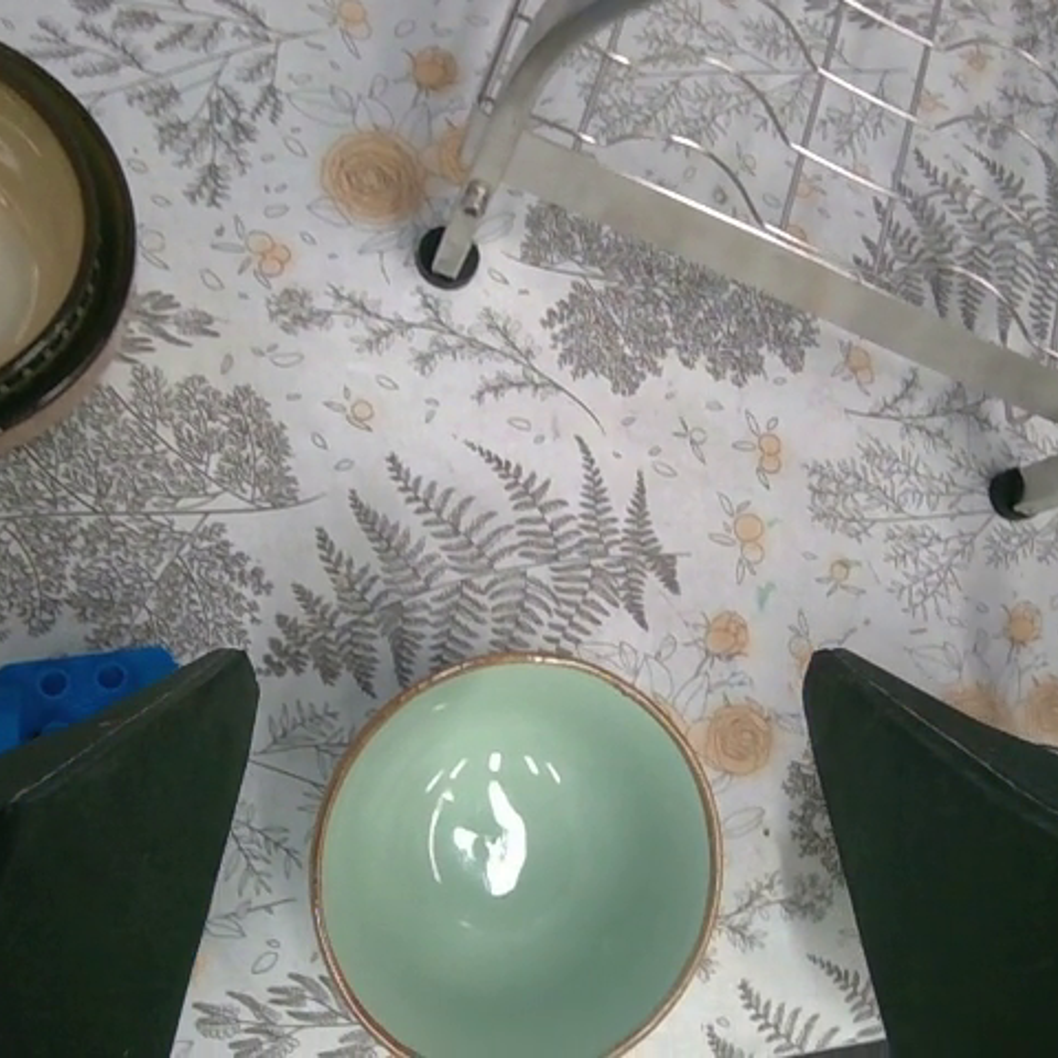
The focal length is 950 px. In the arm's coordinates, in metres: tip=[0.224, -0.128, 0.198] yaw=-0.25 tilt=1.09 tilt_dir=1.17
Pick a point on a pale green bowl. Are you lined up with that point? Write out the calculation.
Pale green bowl: pixel (514, 854)
Where the gripper would land if it went straight down: (415, 690)
Gap right in the picture ≈ 0.041 m
Gap up in the picture ≈ -0.052 m
Picture right, in the arm's axes = (cos(yaw), sin(yaw)) = (cos(-0.25), sin(-0.25)) = (0.969, -0.247)
Picture up, in the arm's axes = (-sin(yaw), cos(yaw)) = (0.247, 0.969)
Move = gap right · picture right + gap up · picture up = 0.041 · (0.969, -0.247) + (-0.052) · (0.247, 0.969) = (0.027, -0.061) m
Goal = tip + move = (0.224, -0.128) + (0.027, -0.061) = (0.251, -0.189) m
Distance to move = √(0.027² + (-0.061)²) = 0.067 m
Lined up (within 0.02 m)? 0.067 ≥ 0.02, so no
